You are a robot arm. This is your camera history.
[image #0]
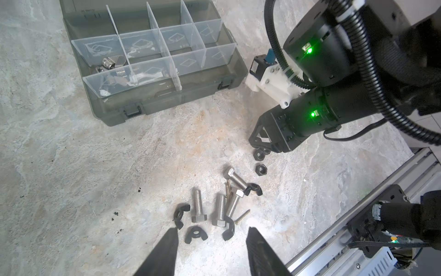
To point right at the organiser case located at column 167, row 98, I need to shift 7.9 centimeters to the left and 3.8 centimeters up.
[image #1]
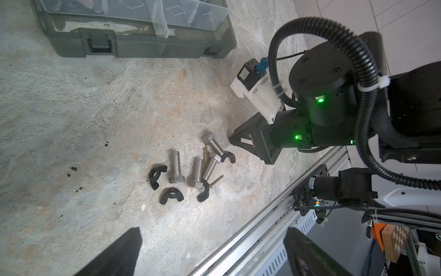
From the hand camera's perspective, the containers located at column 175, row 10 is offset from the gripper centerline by 16.8 centimeters up.
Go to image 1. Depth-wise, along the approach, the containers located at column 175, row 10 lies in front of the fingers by 28.5 centimeters.
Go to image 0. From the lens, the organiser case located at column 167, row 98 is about 27.6 centimeters away.
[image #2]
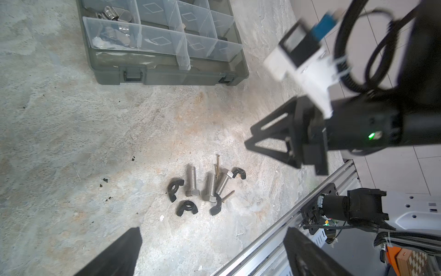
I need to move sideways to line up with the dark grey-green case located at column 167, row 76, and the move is 7.6 centimeters to the left.
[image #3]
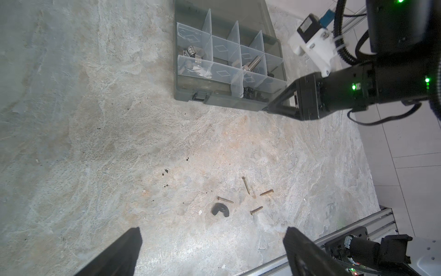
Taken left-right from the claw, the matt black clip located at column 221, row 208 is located 2.0 centimeters to the right.
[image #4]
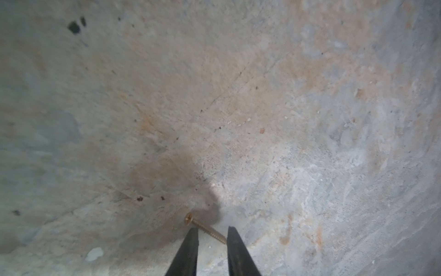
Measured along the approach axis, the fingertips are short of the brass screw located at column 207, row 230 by 0.9 centimeters.
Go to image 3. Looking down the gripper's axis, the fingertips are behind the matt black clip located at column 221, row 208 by 17.2 centimeters.
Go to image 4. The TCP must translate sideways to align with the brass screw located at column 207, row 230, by 0.3 centimeters to the left.
